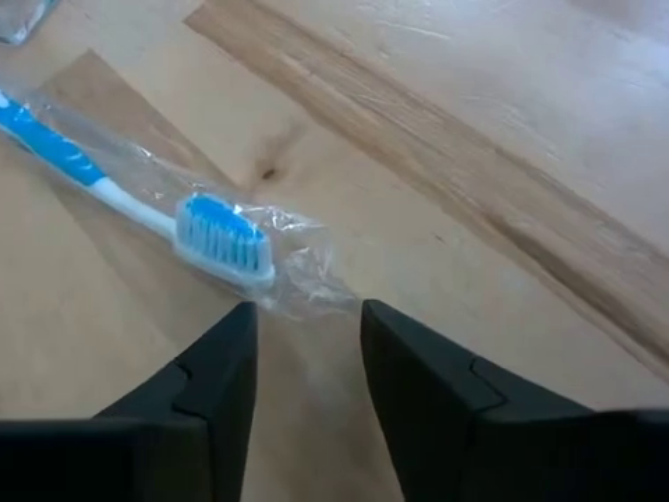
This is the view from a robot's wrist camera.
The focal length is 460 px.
Query: How far must you still advance to be level with the toothbrush seen at column 219, row 241? In meters, please.
Result: 0.016 m.
Query: In the wrist-mounted camera's picture, how far above or below the tool's aim does the toothbrush seen at column 219, row 241 appear? In meters, please.
Result: 0.015 m up.
Query: left or right of the jaws: the toothbrush seen at column 219, row 241
Result: Left.
